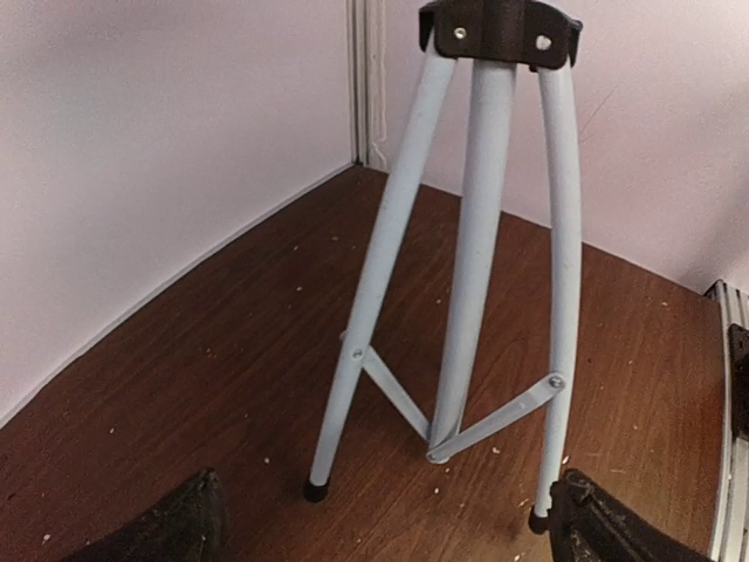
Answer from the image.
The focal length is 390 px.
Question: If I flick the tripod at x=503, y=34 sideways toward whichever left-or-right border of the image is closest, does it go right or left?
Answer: right

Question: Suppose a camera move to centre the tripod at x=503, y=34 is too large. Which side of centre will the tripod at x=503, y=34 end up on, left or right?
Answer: left

